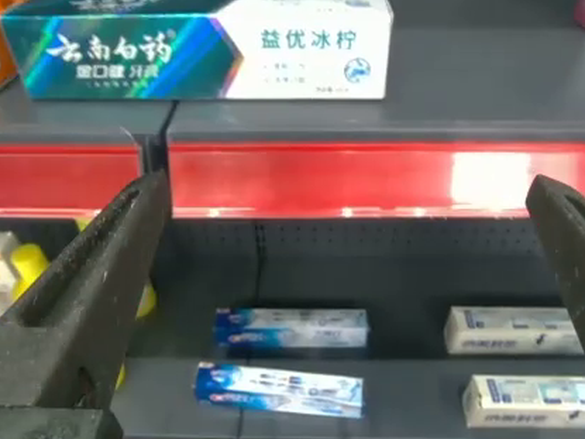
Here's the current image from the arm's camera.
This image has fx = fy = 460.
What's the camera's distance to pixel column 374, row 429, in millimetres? 534 mm
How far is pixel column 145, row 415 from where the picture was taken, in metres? 0.554 m
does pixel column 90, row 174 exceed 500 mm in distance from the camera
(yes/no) no
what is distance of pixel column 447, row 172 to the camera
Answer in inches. 9.7 in
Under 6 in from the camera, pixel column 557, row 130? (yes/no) no
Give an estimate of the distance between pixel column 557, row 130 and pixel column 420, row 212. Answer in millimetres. 83 mm
